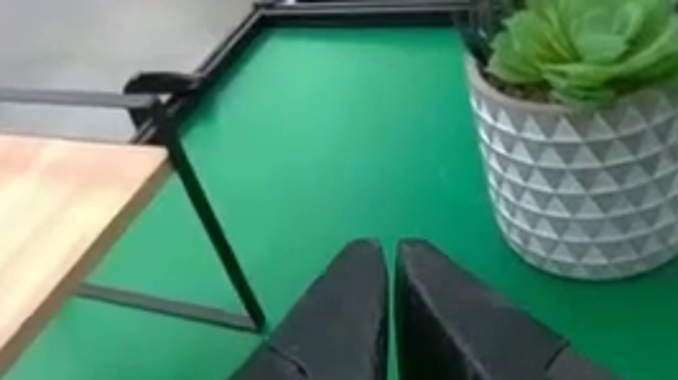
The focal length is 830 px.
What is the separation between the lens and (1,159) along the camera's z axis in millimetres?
489

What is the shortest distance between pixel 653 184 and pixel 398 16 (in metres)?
0.400

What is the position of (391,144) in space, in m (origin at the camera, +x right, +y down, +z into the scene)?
(0.040, -0.037, 0.650)

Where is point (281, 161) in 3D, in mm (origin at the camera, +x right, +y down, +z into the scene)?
(-47, -24, 670)

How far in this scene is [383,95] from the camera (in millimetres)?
704

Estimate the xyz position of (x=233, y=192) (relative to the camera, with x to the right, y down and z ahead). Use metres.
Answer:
(-0.084, 0.001, 0.657)

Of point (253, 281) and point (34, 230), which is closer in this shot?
point (34, 230)

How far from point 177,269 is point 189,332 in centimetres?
6.7

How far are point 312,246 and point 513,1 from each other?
22.6 cm

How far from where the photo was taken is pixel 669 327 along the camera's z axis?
460 millimetres

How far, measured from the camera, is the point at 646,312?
0.471 meters

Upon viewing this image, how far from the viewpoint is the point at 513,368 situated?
0.071m

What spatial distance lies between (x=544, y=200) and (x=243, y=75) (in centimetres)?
40.7

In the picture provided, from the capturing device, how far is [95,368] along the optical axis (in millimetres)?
546

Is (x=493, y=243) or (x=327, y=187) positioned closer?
(x=493, y=243)

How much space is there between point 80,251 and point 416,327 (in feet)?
1.117

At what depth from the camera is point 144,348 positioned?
0.549 m

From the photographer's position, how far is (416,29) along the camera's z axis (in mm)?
779

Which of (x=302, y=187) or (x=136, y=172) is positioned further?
(x=302, y=187)

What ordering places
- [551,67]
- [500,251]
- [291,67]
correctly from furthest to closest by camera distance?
1. [291,67]
2. [500,251]
3. [551,67]

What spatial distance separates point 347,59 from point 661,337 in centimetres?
40.4

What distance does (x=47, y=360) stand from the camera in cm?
56.5

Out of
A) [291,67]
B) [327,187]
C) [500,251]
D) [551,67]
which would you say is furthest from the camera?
[291,67]
